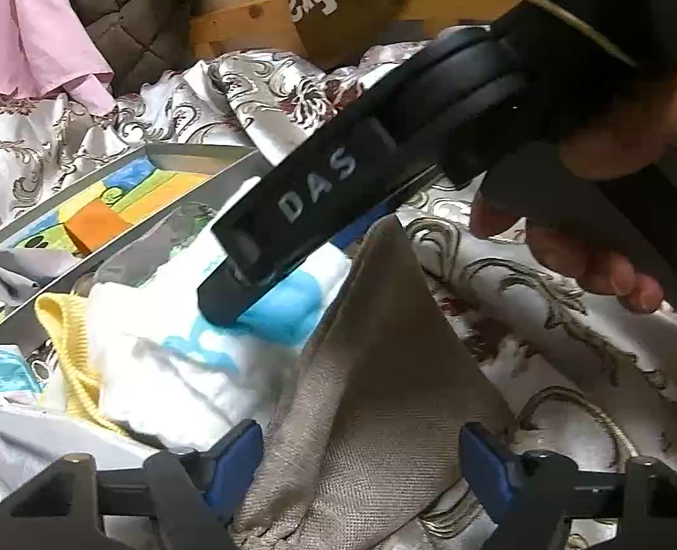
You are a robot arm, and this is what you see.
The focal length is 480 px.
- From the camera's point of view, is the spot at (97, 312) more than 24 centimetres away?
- No.
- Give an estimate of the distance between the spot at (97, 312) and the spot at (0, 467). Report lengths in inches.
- Roughly 2.9 inches.
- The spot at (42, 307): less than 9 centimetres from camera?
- No.
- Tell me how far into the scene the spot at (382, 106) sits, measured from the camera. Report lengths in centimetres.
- Roughly 10.4 centimetres.
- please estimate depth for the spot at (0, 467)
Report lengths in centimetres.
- Roughly 12.5 centimetres.
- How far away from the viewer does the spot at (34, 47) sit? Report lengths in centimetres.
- Roughly 65.1 centimetres.
